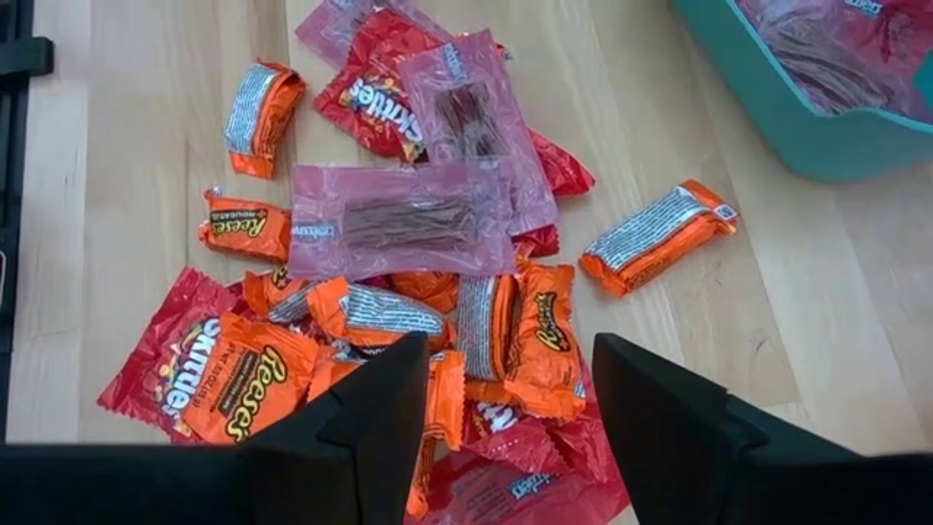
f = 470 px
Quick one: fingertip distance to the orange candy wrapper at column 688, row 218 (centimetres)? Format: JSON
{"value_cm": 15.6}
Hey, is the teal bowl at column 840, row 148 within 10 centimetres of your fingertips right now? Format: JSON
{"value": false}
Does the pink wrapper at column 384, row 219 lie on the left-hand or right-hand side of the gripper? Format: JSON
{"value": "left"}
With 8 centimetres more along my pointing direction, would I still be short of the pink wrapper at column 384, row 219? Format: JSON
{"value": true}
